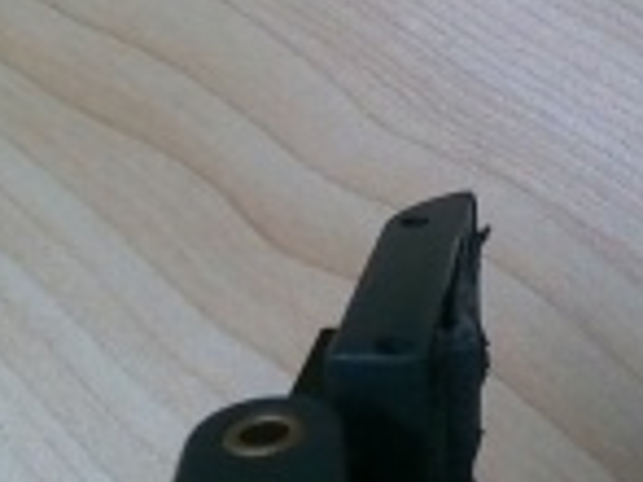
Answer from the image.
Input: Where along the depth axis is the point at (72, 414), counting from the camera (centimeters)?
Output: That's 16.5 centimeters.
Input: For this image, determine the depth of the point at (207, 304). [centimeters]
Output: I'd say 16.5 centimeters.
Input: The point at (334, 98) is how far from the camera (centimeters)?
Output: The depth is 17.2 centimeters.
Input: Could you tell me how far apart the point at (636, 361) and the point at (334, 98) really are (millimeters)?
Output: approx 71 millimeters
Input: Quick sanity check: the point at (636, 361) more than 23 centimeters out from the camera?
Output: Nope.
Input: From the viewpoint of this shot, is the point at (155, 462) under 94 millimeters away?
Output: Nope.
